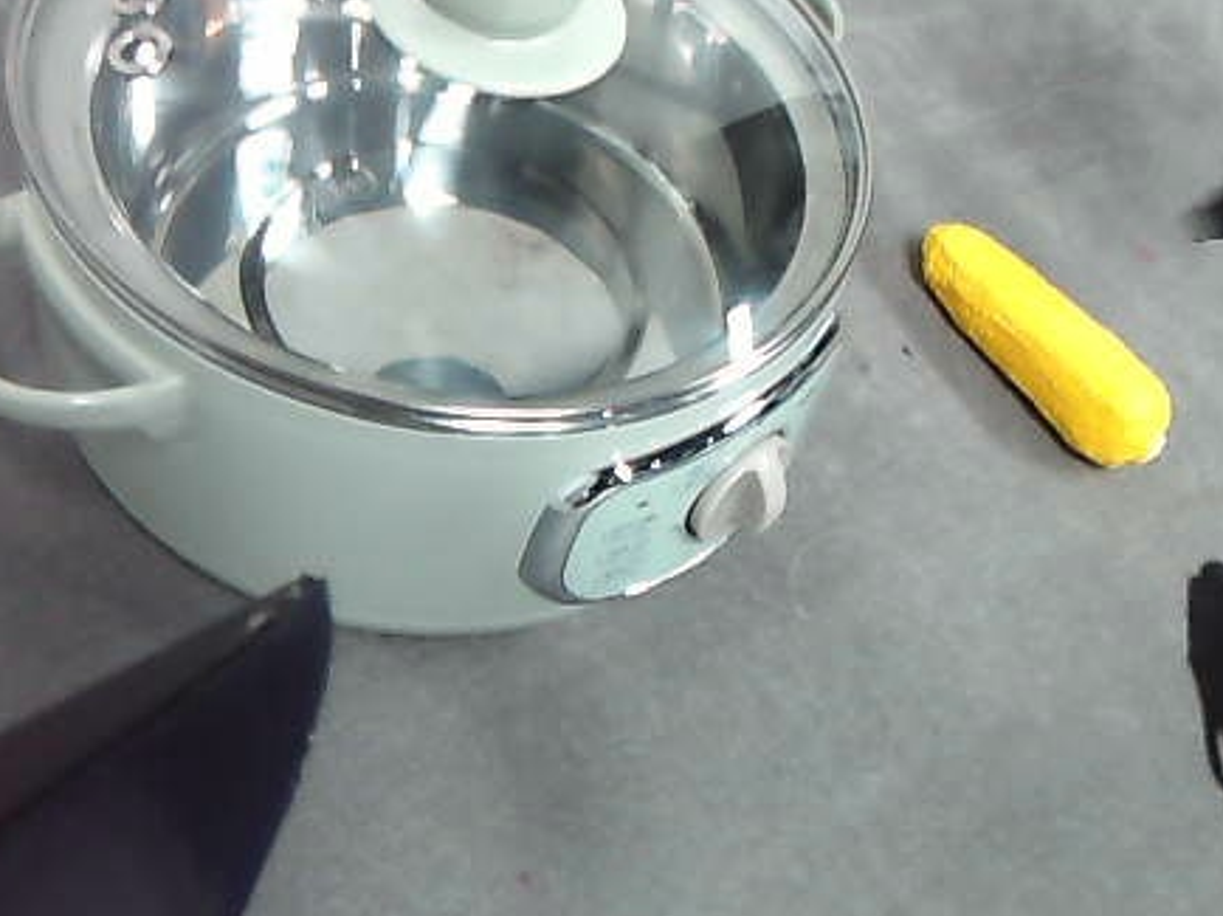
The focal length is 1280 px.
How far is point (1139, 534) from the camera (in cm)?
52.3
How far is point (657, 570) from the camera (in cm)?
38.7
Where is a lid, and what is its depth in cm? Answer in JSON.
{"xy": [286, 40], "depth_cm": 41.7}
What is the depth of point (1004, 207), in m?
0.619
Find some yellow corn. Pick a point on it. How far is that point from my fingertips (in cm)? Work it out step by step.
Where the fingertips would meet: pixel (761, 612), depth ≈ 13.3 cm
Yellow corn: pixel (1094, 393), depth ≈ 51.6 cm
Forward = object depth − fingertip depth = 51.6 − 13.3 = 38.3 cm
Right of the fingertips ≈ 13.4 cm
Down from the fingertips ≈ -1.1 cm
Distance = √(forward² + right² + down²) = √(38.3² + 13.4² + (-1.1)²) = 40.6 cm
